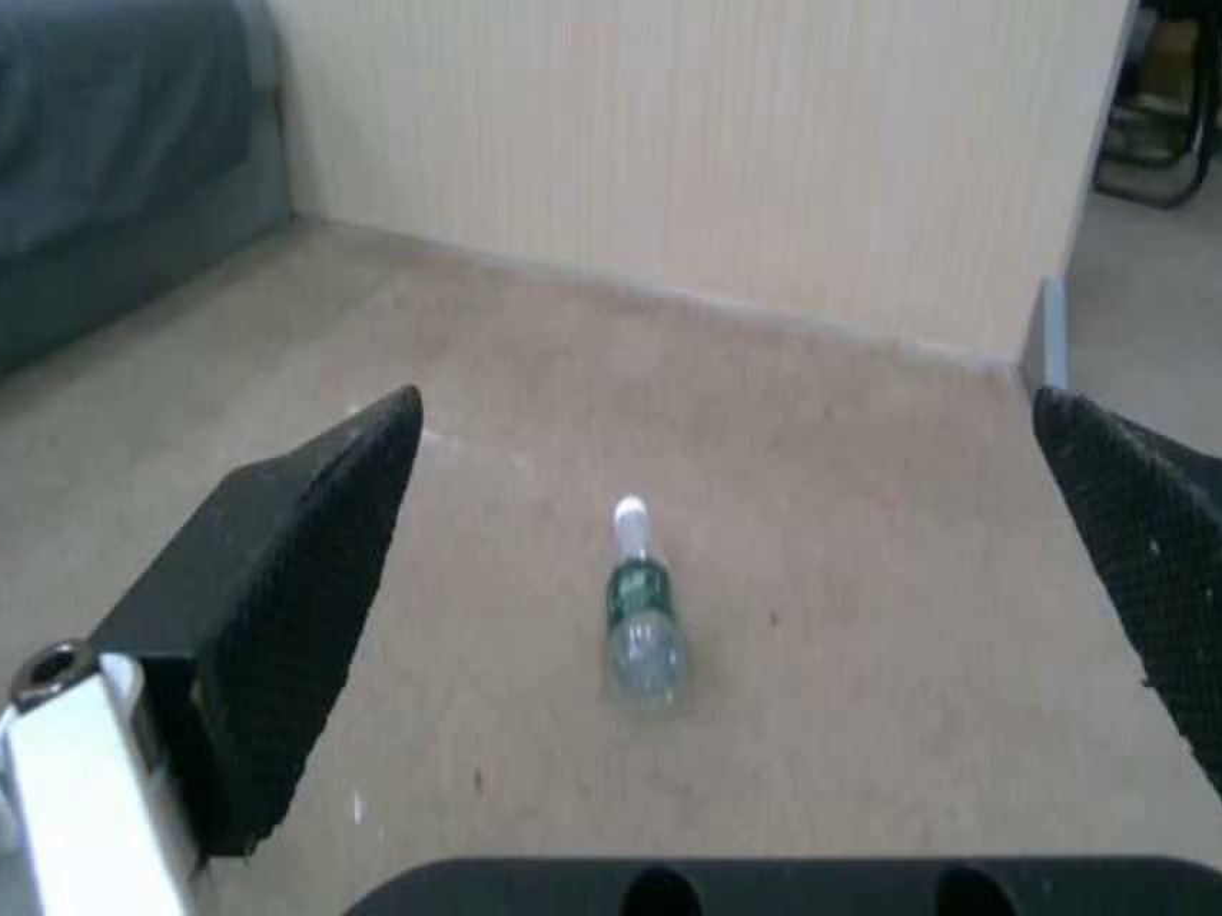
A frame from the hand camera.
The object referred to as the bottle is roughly 6.3 inches long.
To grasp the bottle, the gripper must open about 2.1 inches.
